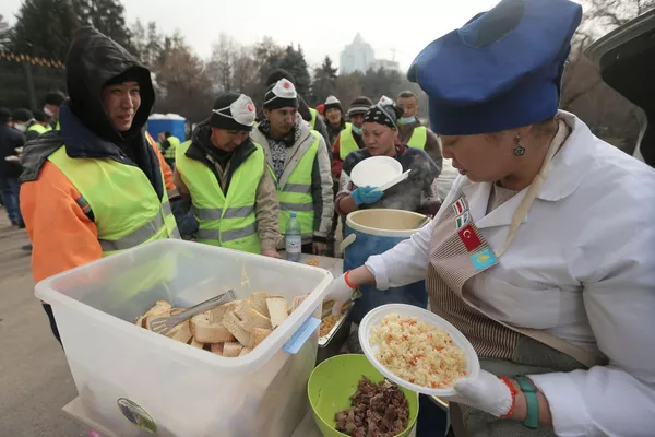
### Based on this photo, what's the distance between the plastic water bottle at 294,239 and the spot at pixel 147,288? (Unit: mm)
632 mm

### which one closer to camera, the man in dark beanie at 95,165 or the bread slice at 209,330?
The bread slice

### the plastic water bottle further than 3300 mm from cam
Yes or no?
No

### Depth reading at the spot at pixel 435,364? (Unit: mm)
728 mm

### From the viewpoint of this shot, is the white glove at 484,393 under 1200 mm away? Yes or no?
Yes

